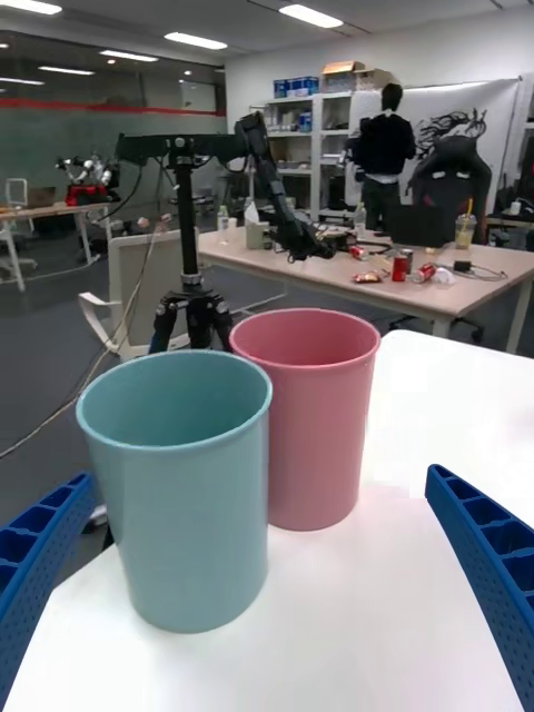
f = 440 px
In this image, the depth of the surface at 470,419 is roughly 28 inches.
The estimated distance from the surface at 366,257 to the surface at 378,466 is 65 inches.
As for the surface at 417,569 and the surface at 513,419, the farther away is the surface at 513,419.
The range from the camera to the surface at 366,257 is 83 inches.
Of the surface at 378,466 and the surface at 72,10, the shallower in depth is the surface at 378,466.
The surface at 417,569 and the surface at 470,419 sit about 13 inches from each other.
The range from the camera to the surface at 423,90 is 210 inches.
